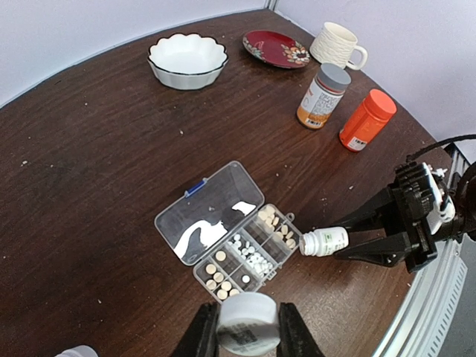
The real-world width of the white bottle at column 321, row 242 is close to 0.028 meters.
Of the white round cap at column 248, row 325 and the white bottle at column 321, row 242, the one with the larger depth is the white bottle.
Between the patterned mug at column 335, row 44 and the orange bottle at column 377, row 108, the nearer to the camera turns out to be the orange bottle.
